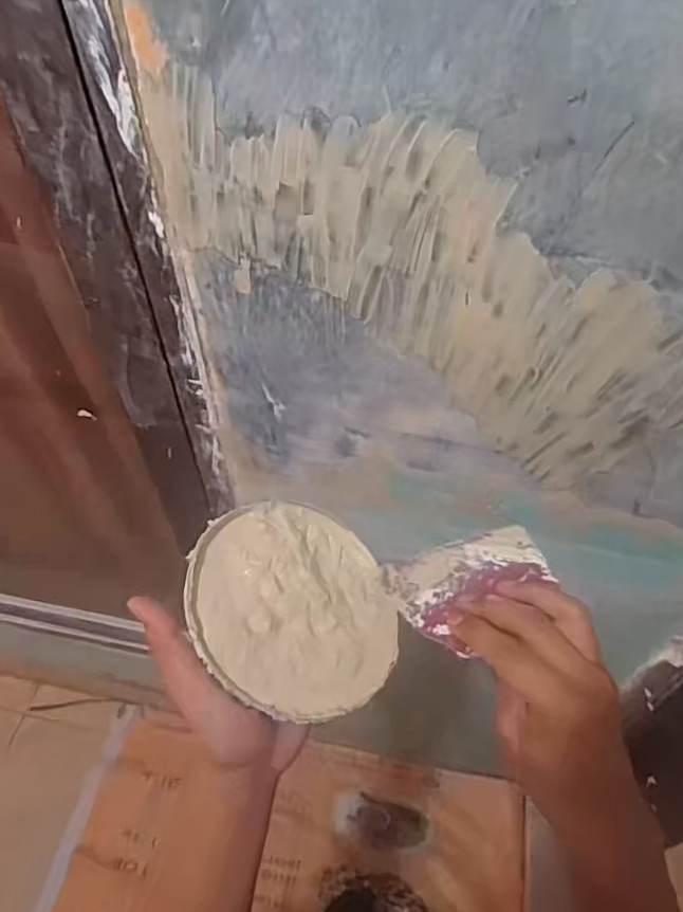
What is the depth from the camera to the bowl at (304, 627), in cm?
42.3
